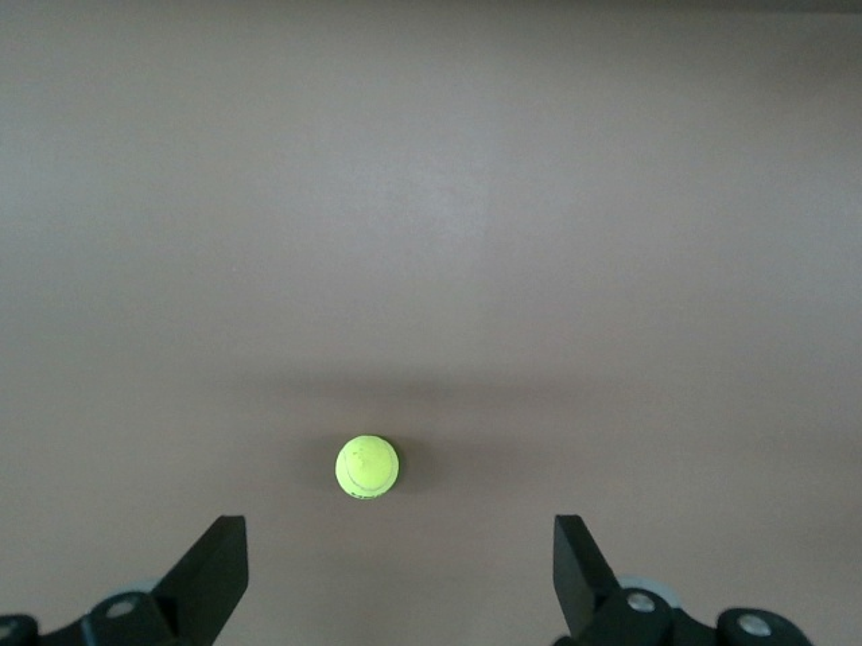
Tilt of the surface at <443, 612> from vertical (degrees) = 90
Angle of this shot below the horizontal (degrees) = 85
